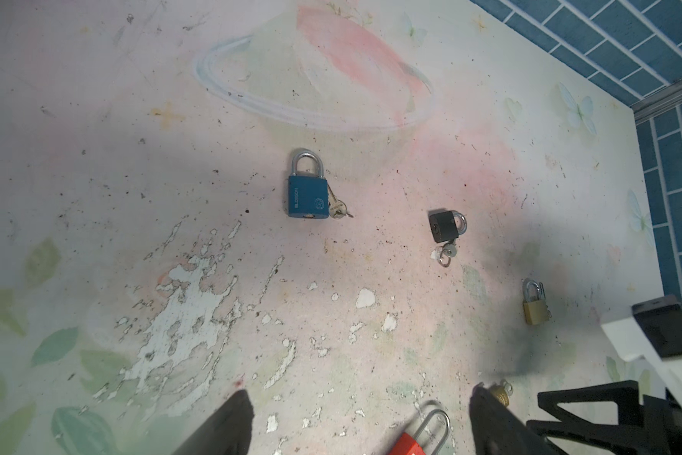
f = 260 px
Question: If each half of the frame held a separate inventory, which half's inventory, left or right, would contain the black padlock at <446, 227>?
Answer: right

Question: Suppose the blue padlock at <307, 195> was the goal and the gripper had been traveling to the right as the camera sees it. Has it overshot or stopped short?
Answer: overshot

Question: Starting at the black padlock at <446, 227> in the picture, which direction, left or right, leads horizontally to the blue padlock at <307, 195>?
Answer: left

